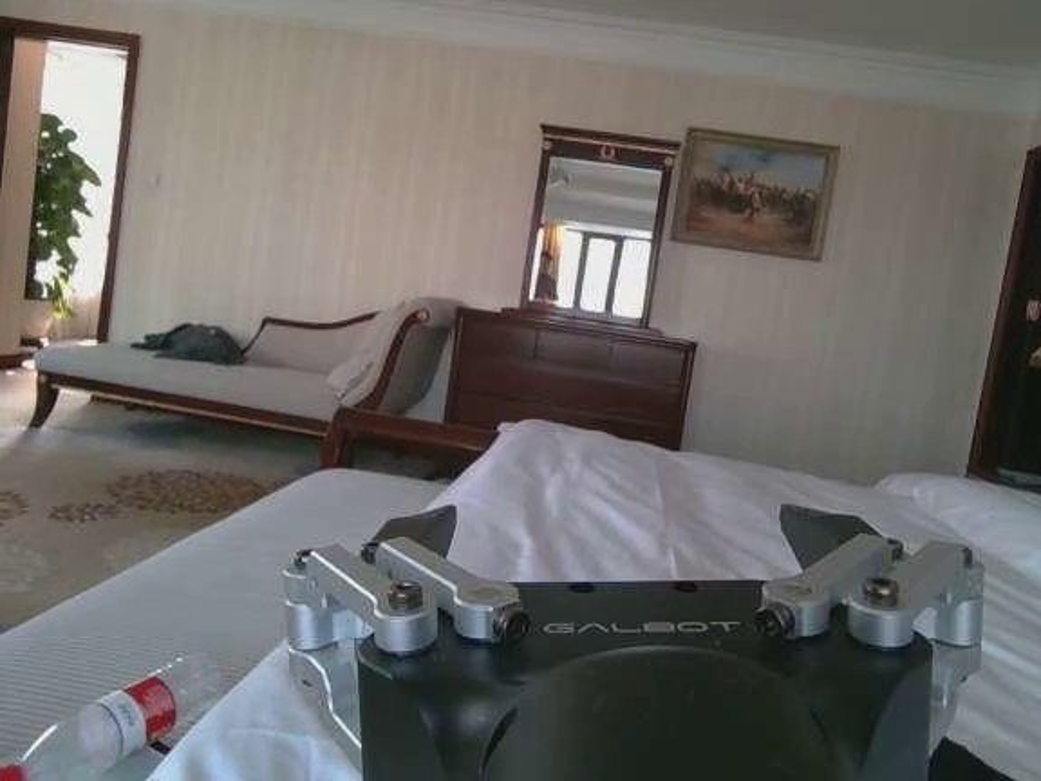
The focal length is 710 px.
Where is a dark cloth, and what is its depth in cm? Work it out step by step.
Position in the image: (194, 342)
Edges: (146, 337), (239, 347)
Apparent size = √((239 − 146)² + (347 − 337)²) = 94 px
Actual size ≈ 46.5 cm
Distance from the camera = focal length × actual size ÷ apparent size = 710 × 46.5 ÷ 94 = 351.2 cm
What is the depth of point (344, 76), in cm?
376.6
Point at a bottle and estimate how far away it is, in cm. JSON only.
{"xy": [78, 749], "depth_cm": 65.6}
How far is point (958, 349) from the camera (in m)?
3.665
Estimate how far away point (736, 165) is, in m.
3.684
